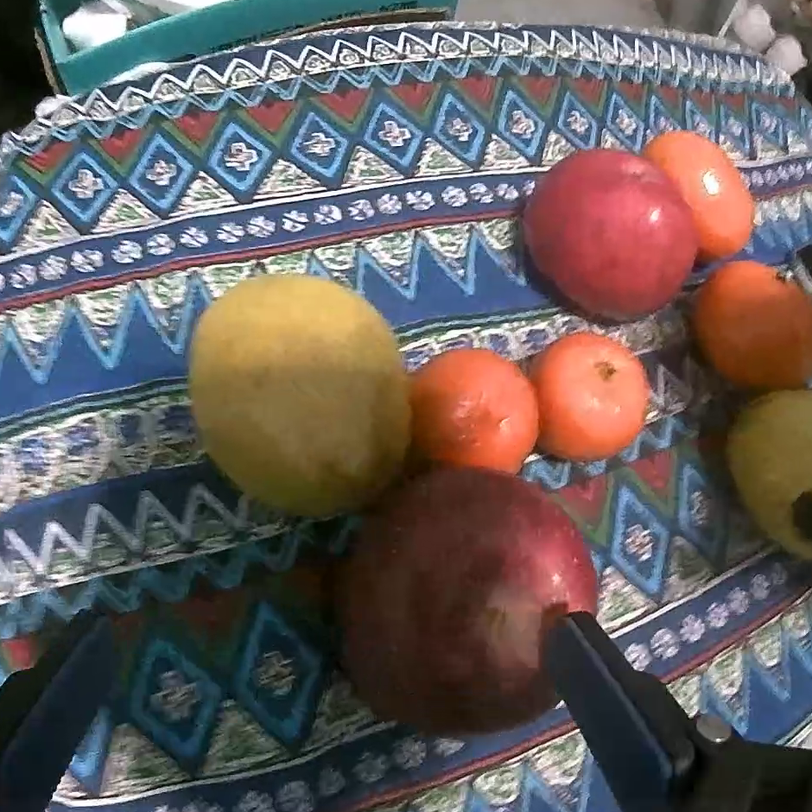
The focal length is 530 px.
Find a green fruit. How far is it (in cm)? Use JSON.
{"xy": [298, 377], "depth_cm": 12.7}
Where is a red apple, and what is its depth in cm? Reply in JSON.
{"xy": [456, 580], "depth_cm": 11.2}
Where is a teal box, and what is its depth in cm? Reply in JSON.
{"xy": [250, 22], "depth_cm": 29.1}
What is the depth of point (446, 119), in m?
0.22
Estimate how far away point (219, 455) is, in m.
0.14
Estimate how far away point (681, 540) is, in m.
0.17
